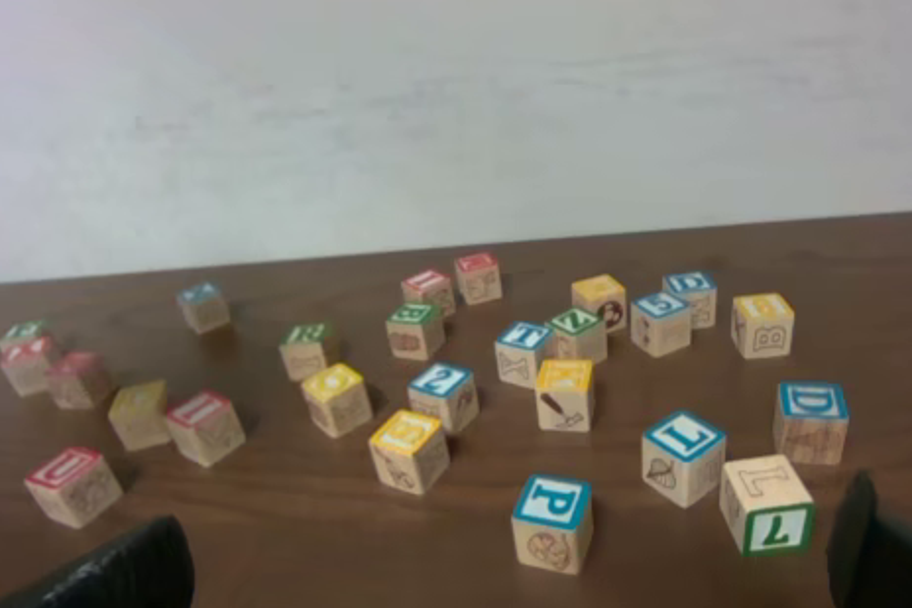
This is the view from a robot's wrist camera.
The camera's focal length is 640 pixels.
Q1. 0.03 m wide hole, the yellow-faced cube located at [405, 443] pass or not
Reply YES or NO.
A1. NO

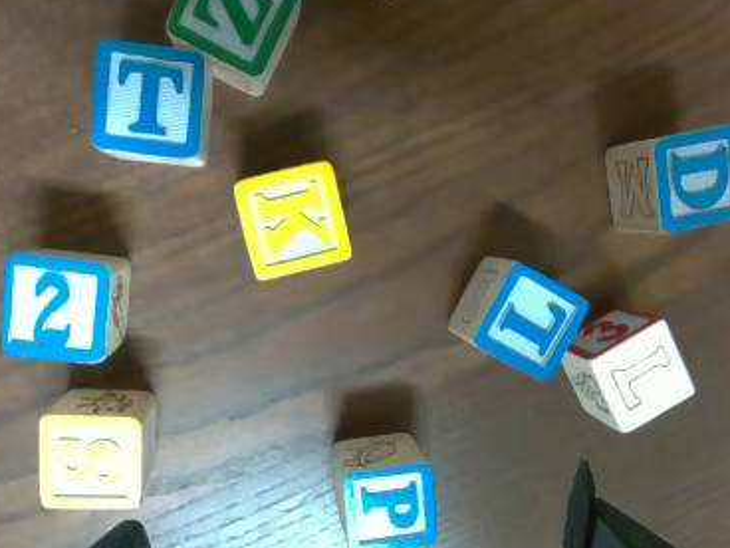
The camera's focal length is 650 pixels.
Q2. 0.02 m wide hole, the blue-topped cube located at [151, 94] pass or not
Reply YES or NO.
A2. NO

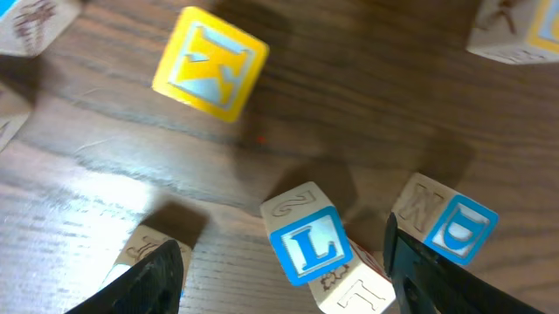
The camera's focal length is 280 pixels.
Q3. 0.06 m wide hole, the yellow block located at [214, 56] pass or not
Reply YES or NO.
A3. YES

